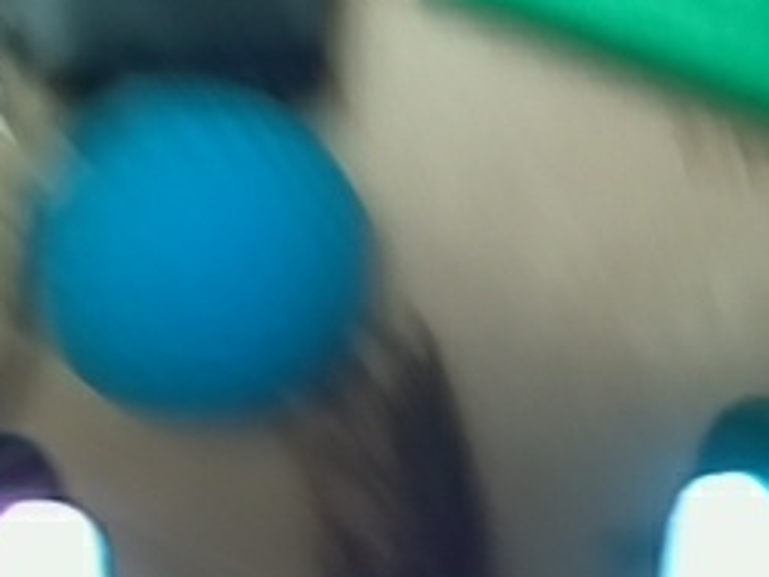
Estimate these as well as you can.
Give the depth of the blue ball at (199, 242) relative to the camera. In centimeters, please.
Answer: 11.0 centimeters.
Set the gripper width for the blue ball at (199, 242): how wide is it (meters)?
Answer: 0.039 meters.
